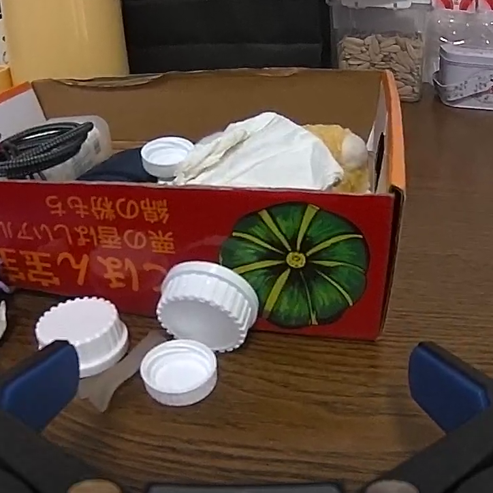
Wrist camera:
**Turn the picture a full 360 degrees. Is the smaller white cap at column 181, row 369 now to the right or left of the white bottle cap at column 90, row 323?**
Right.

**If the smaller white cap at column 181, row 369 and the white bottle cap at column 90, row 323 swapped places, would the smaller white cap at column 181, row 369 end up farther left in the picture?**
Yes.

